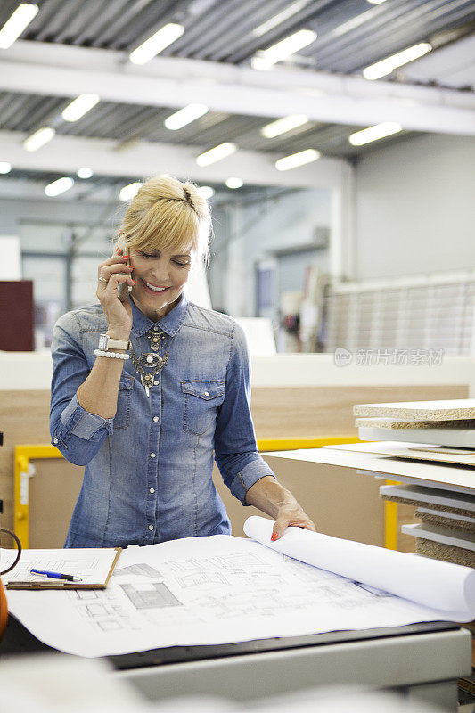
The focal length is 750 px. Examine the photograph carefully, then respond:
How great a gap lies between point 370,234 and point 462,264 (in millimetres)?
2105

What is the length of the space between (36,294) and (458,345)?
7926 mm

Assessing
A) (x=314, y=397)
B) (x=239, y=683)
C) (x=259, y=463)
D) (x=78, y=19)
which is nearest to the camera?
(x=239, y=683)

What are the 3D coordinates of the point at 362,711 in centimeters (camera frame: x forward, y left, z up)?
(46, -8, -22)

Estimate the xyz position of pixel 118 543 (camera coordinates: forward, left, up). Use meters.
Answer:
(1.46, 0.23, -0.36)

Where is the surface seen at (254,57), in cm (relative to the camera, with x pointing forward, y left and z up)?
(720, -16, 287)

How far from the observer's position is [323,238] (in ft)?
39.3

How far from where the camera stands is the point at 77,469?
239 cm

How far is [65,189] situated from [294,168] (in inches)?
167

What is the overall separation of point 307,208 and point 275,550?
11.9 meters

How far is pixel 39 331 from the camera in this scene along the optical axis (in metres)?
12.1

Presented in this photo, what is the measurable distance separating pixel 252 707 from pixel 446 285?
8795mm

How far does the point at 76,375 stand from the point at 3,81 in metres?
6.12

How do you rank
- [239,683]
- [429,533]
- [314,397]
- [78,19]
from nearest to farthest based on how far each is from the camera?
[239,683] < [429,533] < [314,397] < [78,19]

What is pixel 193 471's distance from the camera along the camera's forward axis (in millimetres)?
1536

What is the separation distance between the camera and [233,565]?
3.49 ft

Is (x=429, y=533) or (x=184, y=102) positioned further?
(x=184, y=102)

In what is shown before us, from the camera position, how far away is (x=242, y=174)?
11273 millimetres

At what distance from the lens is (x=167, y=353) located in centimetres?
156

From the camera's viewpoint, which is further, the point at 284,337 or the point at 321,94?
the point at 284,337

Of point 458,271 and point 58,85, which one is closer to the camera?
point 58,85

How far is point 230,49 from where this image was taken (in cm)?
709

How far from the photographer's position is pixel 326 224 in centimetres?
1227
